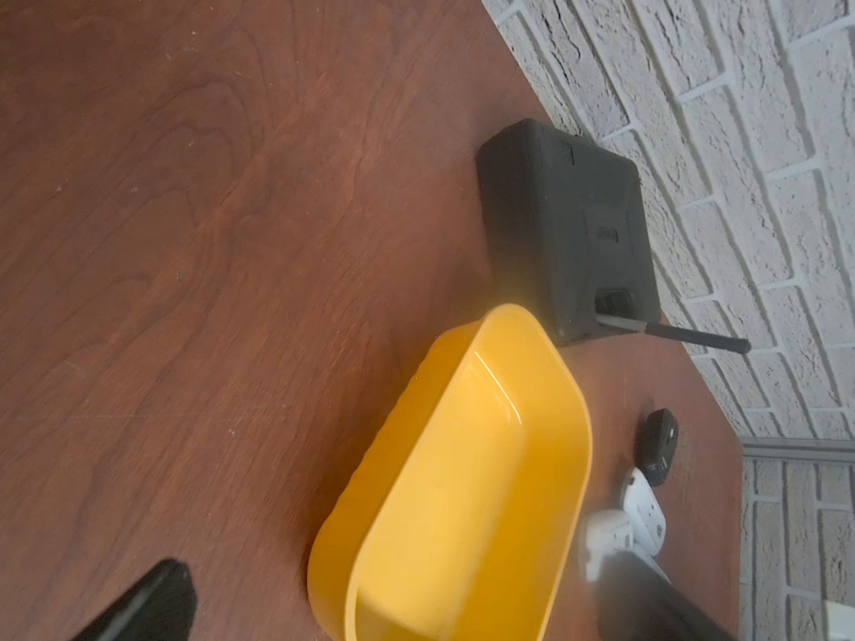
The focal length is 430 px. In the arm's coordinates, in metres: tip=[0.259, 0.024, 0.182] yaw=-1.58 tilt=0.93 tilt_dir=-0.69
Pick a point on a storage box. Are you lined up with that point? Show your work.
Storage box: pixel (462, 527)
Going straight down, the gripper lands at: (187, 484)
Offset right in the image ~ 0.204 m
Offset up in the image ~ -0.048 m
Image right, in the arm's axes = (cos(yaw), sin(yaw)) = (cos(-1.58), sin(-1.58)) = (-0.009, -1.000)
Image up, in the arm's axes = (-sin(yaw), cos(yaw)) = (1.000, -0.009)
Move = offset right * image right + offset up * image up = 0.204 * (-0.009, -1.000) + (-0.048) * (1.000, -0.009) = (-0.050, -0.204) m
Target = tip + move = (0.259, 0.024) + (-0.050, -0.204) = (0.209, -0.180) m
Distance to move = sqrt((-0.050)**2 + (-0.204)**2) = 0.210 m
Lined up (within 0.02 m)? 0.210 >= 0.02, so no
